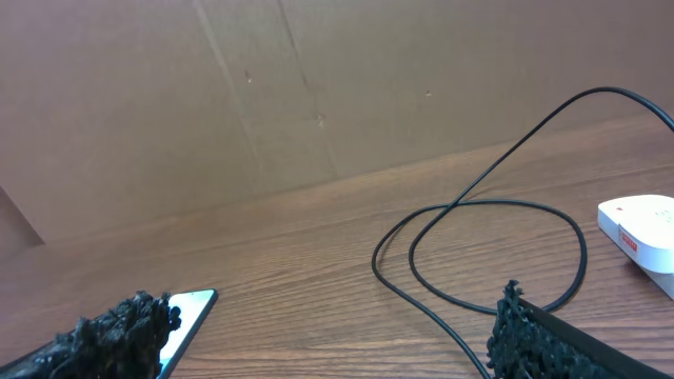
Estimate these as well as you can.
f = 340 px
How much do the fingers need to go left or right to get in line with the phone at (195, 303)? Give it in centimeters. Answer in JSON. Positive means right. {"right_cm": -17.8}
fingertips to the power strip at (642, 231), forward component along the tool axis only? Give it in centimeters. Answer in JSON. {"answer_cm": 14.9}
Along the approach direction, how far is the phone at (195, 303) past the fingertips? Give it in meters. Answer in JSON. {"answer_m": 0.258}
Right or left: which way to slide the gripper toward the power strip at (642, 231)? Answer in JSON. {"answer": "right"}
